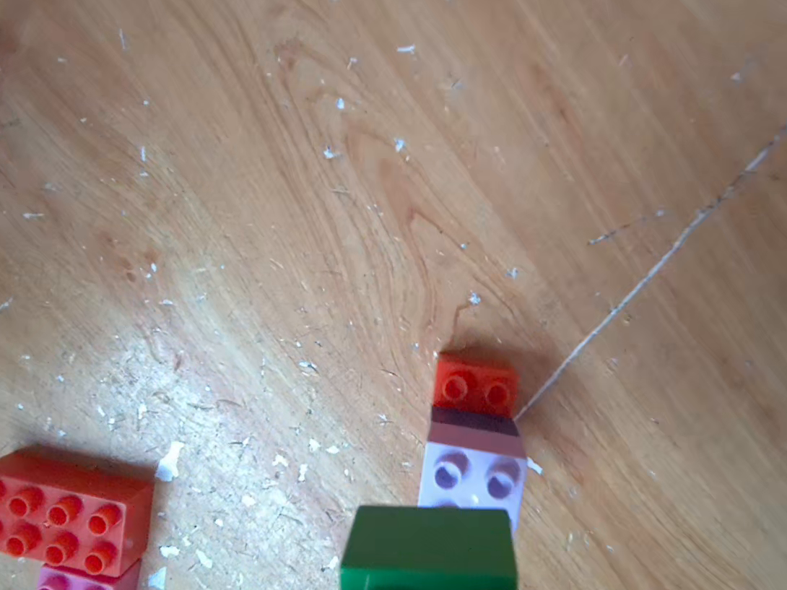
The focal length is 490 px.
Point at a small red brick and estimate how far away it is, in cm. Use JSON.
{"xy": [476, 380], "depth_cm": 18.7}
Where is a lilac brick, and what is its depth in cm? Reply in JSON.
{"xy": [473, 477], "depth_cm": 15.0}
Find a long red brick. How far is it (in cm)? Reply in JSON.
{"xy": [58, 508], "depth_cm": 19.7}
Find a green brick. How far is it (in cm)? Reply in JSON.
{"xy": [425, 571], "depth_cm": 8.2}
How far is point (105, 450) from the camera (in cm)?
21.5
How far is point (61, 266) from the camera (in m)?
0.204
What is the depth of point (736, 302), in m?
0.198
